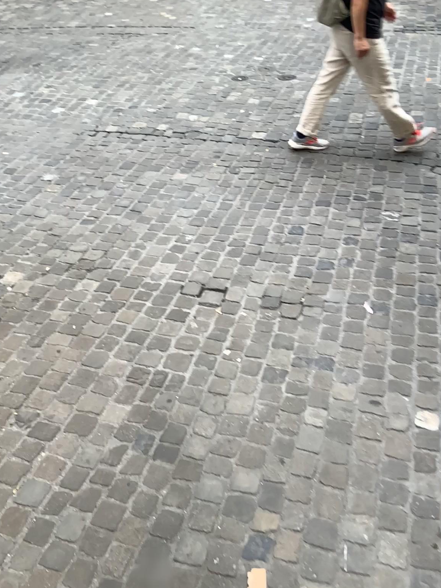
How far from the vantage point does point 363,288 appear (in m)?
2.94

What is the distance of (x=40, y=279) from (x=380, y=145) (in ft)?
8.66

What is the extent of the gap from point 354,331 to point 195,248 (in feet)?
3.41

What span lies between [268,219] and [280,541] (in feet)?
6.63

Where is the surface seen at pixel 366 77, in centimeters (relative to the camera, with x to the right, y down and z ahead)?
(93, -139, 382)

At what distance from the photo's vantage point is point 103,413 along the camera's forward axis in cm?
235

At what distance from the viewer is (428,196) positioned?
369cm

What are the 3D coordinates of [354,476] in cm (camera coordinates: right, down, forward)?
(46, 62, 207)

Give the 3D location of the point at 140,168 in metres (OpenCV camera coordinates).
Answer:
(-0.55, -0.87, 4.17)

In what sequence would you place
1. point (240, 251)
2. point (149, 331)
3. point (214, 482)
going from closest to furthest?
point (214, 482) → point (149, 331) → point (240, 251)

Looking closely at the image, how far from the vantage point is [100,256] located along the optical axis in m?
3.25

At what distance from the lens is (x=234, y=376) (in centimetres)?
250

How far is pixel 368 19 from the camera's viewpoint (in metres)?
3.56

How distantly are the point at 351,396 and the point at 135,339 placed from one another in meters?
0.97

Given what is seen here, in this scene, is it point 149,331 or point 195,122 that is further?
point 195,122

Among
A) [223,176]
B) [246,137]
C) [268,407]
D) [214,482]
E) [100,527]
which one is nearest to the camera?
[100,527]

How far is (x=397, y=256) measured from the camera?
3.14 metres

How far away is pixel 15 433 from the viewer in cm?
228

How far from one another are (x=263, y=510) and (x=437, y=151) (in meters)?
3.19

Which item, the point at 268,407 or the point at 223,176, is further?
the point at 223,176

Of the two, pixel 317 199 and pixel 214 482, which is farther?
pixel 317 199

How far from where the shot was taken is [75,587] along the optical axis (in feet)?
5.89

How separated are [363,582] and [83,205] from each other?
272 centimetres
